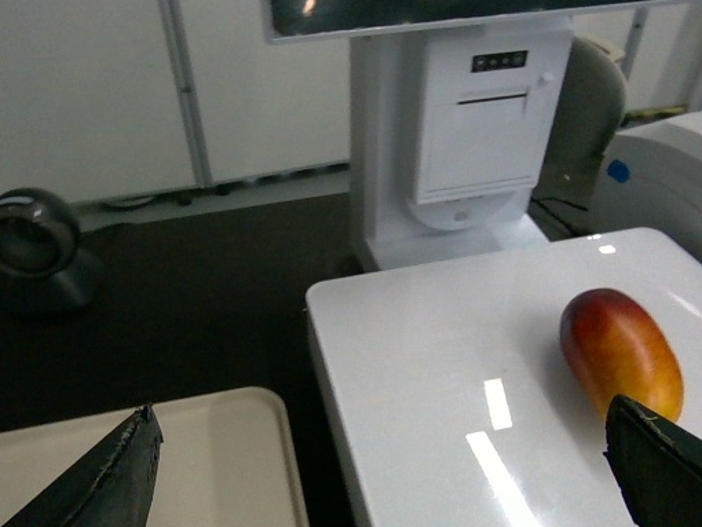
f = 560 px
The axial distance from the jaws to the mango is 8.1 inches.
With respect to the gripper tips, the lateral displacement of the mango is 7.0 inches to the right.
